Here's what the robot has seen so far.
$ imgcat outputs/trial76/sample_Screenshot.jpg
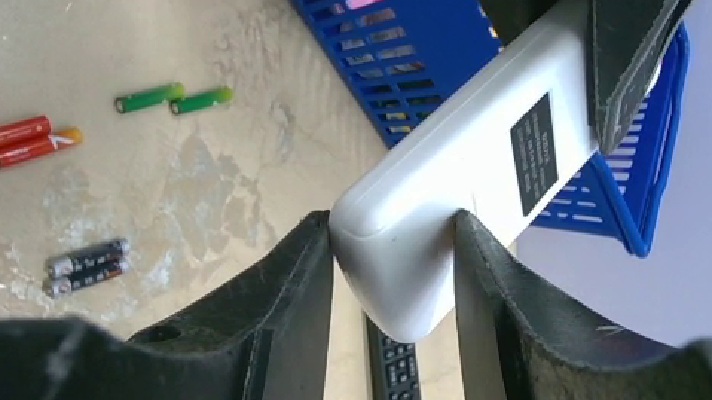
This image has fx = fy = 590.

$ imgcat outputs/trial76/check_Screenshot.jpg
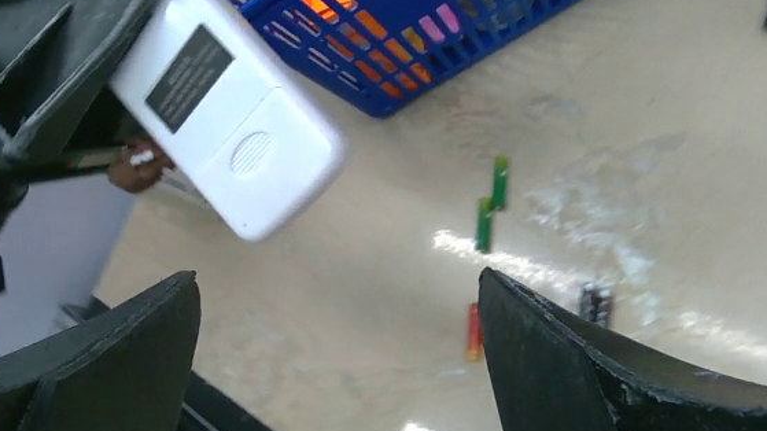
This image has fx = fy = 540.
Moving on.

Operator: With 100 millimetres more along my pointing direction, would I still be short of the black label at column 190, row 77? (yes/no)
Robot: no
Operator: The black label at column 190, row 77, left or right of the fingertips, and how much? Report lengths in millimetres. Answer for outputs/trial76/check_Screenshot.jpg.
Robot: 51 millimetres to the left to line up with the black label at column 190, row 77.
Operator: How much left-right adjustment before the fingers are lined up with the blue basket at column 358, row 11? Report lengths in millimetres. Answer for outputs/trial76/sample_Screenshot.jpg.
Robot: Looks like 28 millimetres to the left.
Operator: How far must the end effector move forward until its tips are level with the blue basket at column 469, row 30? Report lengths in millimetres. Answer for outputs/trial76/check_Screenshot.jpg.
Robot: That'd be 316 millimetres.
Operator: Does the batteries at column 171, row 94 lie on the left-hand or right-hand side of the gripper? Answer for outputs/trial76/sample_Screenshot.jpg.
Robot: Left, judging by the image.
